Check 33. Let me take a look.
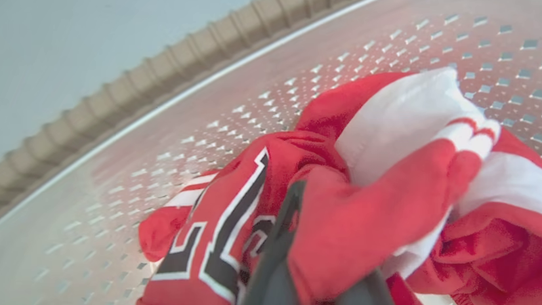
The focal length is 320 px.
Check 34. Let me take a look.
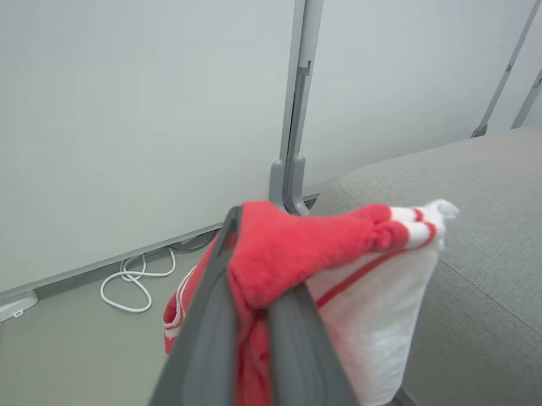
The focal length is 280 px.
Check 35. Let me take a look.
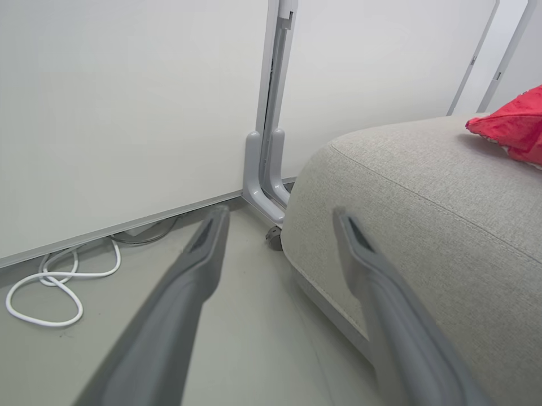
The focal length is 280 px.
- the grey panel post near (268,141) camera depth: 28.3 inches
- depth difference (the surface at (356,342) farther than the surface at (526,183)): 5.0 inches
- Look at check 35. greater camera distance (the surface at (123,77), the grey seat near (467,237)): The surface at (123,77)
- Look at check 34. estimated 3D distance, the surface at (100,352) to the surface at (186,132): 19.8 inches
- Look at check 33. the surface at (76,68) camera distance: 10.0 inches
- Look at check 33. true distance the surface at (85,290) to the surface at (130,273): 1.0 inches
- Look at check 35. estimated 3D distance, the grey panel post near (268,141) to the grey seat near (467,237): 21.0 inches
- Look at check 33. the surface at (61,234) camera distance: 5.6 inches
